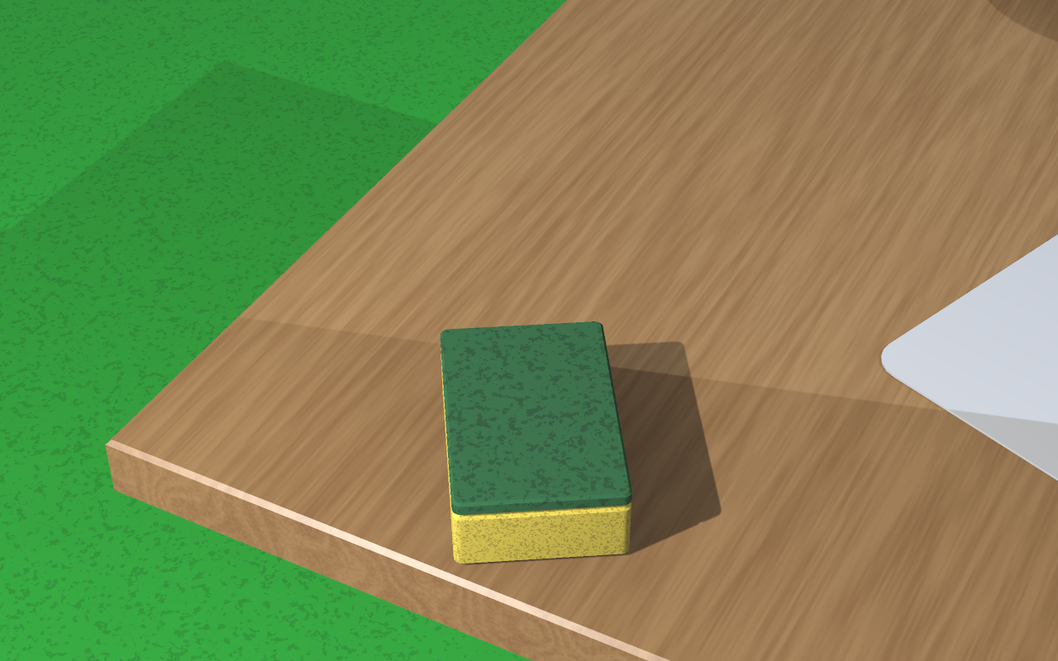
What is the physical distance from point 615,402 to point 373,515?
10.0cm

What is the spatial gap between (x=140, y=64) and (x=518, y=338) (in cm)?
193.1

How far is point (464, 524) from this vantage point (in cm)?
65.2

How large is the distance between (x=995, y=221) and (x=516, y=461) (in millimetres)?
291

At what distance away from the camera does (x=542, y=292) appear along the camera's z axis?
791 mm

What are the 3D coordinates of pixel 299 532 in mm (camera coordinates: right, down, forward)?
(-87, 76, 691)

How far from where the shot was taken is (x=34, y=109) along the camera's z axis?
8.028 ft

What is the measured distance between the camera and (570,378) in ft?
2.292

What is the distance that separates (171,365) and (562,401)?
1.410m

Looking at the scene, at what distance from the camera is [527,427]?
677 mm

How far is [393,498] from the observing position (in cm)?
69.4

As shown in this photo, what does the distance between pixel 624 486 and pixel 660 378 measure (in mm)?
103

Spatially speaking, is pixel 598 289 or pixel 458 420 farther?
pixel 598 289

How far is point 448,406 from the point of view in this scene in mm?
687

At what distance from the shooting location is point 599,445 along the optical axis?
0.669 m

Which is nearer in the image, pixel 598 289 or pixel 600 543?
pixel 600 543

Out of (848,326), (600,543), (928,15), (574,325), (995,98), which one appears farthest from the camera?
(928,15)

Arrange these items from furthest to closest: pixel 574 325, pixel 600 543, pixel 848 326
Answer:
pixel 848 326, pixel 574 325, pixel 600 543

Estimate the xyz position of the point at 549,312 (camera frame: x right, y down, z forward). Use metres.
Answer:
(0.009, -0.008, 0.781)

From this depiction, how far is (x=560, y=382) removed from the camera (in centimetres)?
69.7

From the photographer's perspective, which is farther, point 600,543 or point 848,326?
point 848,326

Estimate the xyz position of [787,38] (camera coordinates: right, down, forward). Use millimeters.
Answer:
(135, -153, 958)

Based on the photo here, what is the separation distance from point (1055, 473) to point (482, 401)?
0.222 metres
